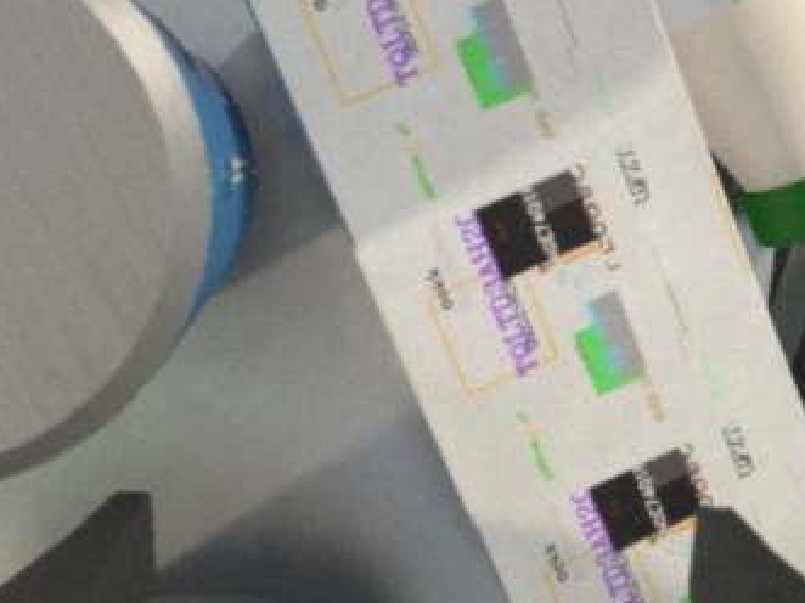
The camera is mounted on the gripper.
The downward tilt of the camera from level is 80°.
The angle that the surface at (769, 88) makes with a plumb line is 61°.
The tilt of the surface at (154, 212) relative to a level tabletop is 0°.
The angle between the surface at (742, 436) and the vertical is 90°.
